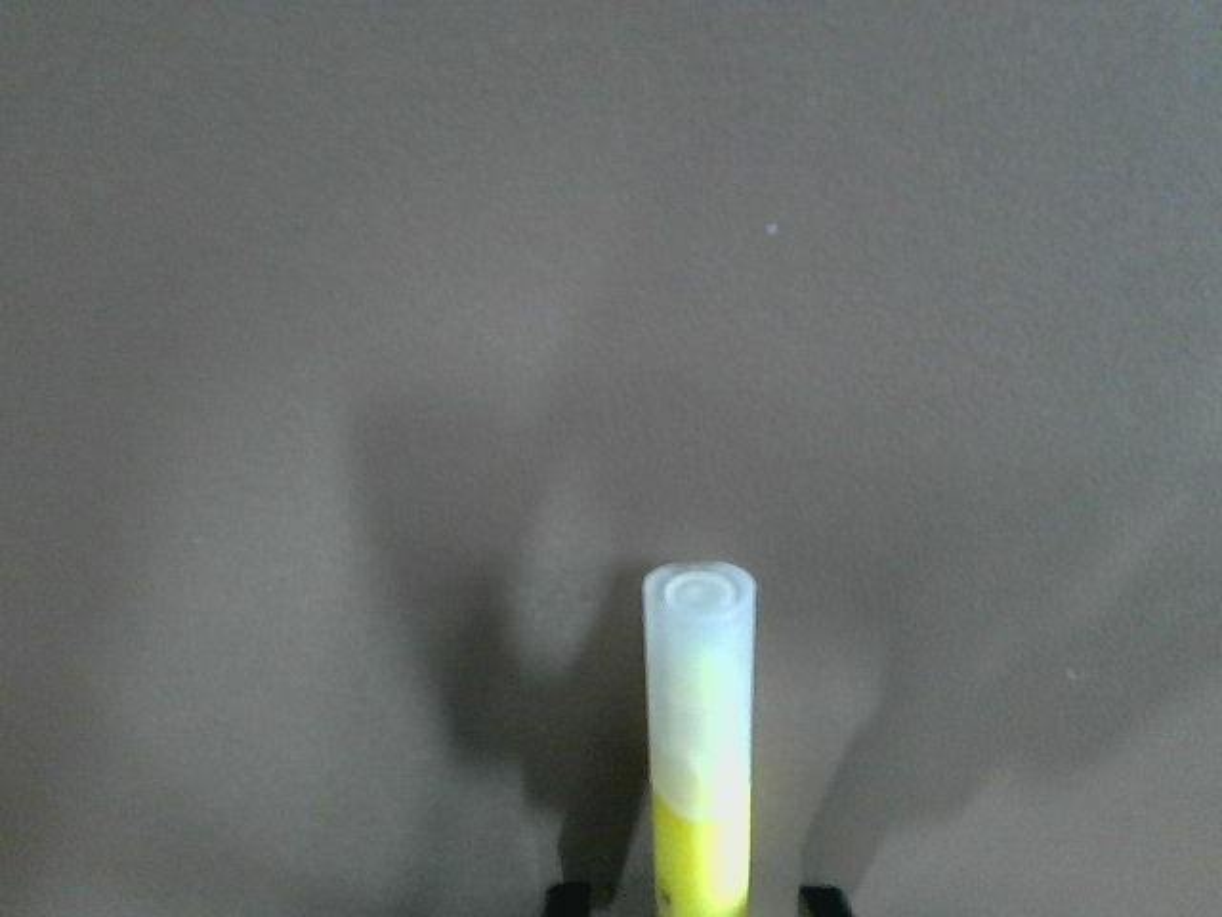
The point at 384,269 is 0 centimetres above the table.
